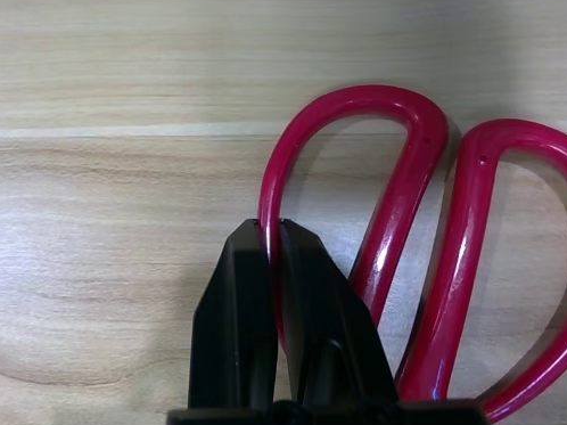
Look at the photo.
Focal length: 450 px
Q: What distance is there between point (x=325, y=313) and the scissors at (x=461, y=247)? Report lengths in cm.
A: 5 cm
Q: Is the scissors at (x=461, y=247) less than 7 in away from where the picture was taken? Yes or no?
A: yes
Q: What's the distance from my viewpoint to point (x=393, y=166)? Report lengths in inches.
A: 5 in
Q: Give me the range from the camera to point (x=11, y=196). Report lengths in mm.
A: 142 mm
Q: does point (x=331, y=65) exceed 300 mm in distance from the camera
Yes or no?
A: no
